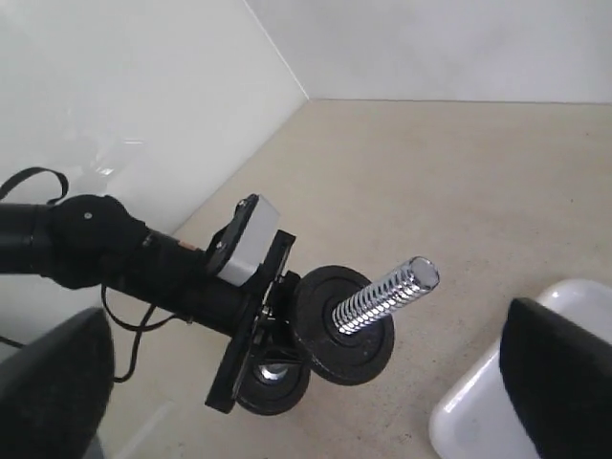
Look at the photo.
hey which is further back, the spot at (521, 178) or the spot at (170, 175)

Looks like the spot at (170, 175).

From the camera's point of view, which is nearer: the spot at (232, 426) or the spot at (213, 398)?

The nearer one is the spot at (213, 398).

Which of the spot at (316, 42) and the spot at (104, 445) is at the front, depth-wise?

The spot at (104, 445) is closest.

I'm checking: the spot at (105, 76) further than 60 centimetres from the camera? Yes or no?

Yes

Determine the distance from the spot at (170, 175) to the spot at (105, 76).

21.7 centimetres or so.

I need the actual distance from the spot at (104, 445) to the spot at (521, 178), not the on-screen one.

It's about 63.2 centimetres.

